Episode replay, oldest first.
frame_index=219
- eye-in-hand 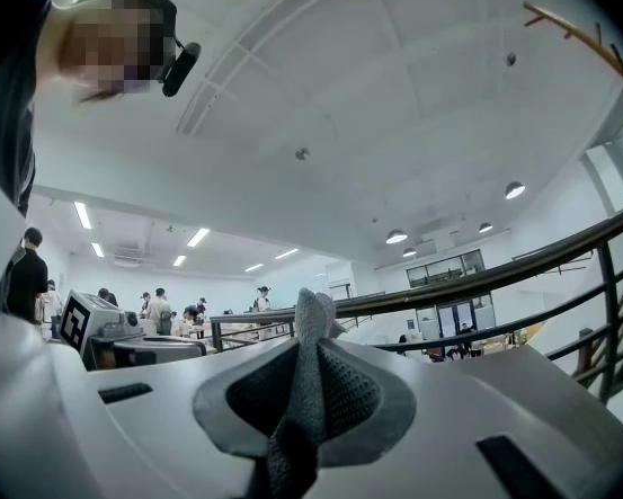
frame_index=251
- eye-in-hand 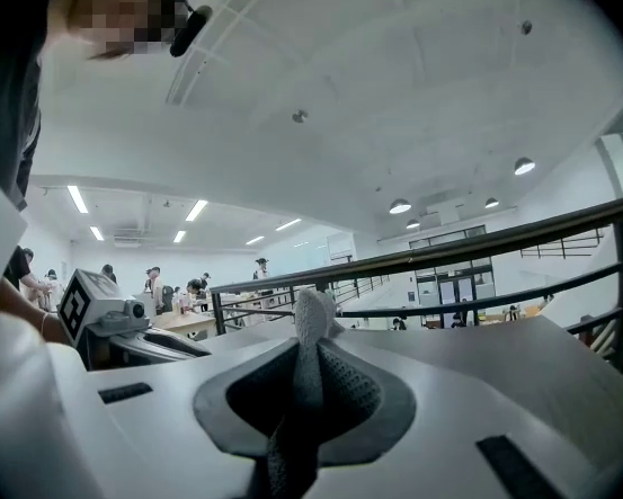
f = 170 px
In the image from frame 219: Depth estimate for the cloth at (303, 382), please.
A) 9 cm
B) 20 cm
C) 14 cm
A
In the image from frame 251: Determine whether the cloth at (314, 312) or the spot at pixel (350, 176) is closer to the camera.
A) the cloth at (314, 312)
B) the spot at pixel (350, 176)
A
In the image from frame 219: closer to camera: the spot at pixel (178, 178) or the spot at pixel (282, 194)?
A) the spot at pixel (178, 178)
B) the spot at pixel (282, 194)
A
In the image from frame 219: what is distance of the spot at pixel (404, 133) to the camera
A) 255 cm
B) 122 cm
A
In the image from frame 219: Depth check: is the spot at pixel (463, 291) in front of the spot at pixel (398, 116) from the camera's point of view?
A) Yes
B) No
A
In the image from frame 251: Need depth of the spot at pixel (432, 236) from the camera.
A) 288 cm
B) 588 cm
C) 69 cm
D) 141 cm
B
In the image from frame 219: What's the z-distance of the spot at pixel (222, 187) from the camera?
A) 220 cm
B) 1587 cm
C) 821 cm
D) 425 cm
A
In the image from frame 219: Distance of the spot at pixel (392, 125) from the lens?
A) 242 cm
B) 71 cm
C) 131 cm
A
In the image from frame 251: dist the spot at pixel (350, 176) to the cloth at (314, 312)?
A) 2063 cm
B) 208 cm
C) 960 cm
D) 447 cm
D
